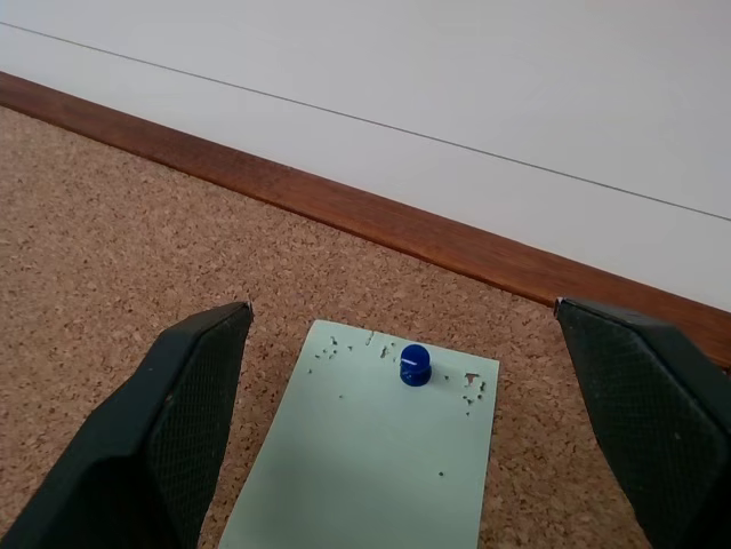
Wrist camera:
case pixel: Can't see any case
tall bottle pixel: No tall bottle in this image
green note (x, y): (377, 452)
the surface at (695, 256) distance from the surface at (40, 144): 25.3 centimetres
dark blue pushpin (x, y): (414, 363)
